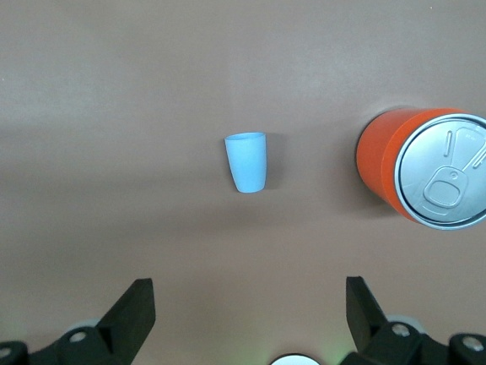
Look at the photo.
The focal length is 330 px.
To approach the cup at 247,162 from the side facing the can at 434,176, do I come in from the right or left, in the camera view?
right
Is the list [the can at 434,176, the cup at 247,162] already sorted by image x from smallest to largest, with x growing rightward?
no
